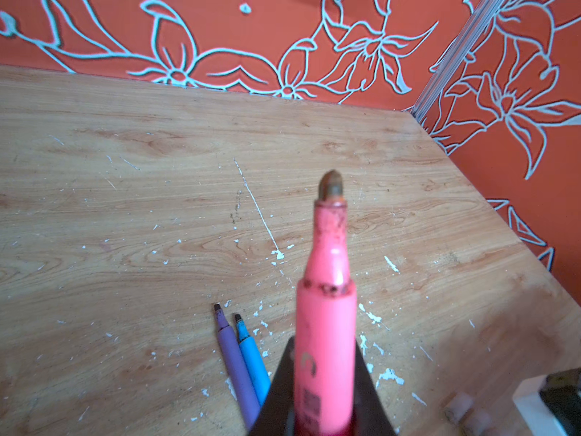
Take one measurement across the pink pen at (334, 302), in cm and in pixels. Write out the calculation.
Actual size ≈ 1.4 cm
Edge pixels: (296, 301), (356, 304)
Apparent size = √((356 - 296)² + (304 - 301)²) = 60 px
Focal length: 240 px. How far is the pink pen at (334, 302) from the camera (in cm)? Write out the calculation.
Depth = focal length × actual size / apparent size = 240 × 1.4 / 60 = 5.6 cm
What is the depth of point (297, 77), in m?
0.58
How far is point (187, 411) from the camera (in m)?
0.21
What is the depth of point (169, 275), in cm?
26.5
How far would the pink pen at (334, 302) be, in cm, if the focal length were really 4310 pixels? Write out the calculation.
Depth = focal length × actual size / apparent size = 4310 × 1.4 / 60 = 100.6 cm
